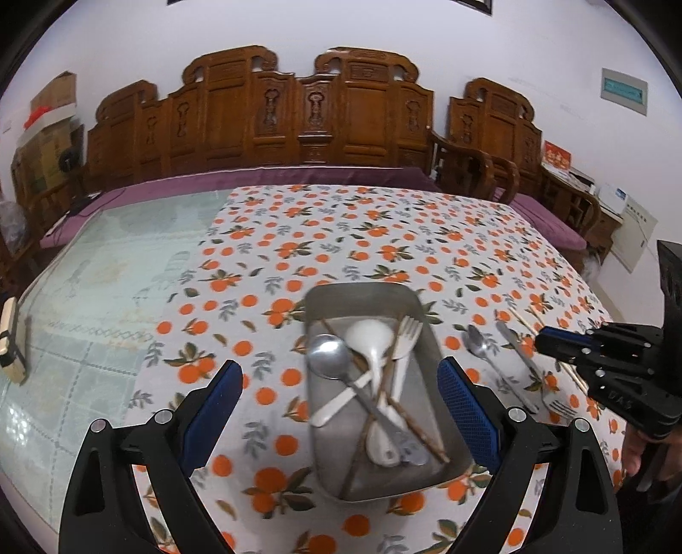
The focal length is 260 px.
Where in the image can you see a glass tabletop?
(98, 290)

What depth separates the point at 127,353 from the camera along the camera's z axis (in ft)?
0.81

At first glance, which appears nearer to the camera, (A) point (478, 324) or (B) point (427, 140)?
(A) point (478, 324)

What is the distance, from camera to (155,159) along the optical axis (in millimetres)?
1041

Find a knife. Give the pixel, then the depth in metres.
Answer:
[516,345], 0.290 metres

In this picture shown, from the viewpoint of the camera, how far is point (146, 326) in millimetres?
281

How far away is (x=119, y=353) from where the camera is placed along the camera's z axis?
0.24 meters

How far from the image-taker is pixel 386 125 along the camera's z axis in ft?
3.62

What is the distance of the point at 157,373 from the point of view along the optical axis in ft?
0.76

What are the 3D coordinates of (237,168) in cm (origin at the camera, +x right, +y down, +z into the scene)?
(-50.8, -59.9, 112.5)

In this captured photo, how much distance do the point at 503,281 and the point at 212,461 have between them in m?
0.48

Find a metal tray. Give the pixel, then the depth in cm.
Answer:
(448, 443), 19.9 cm

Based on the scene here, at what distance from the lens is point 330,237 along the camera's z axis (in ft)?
1.48

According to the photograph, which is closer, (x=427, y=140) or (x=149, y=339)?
(x=149, y=339)

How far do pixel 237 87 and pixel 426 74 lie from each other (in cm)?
96.7

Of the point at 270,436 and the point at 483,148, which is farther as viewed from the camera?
the point at 483,148

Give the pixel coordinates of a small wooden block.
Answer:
(11, 341)

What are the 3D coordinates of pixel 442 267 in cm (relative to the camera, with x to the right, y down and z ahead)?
(16.7, -3.6, 40.7)

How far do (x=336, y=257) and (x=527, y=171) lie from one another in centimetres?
157.6

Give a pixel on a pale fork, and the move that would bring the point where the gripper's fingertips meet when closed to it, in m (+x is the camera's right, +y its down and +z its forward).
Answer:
(407, 337), offset (0.072, 0.016, 0.141)

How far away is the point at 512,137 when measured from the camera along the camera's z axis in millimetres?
1114

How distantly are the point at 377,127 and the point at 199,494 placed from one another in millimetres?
1400

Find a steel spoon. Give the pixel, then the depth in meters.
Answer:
(480, 347), 0.280 meters
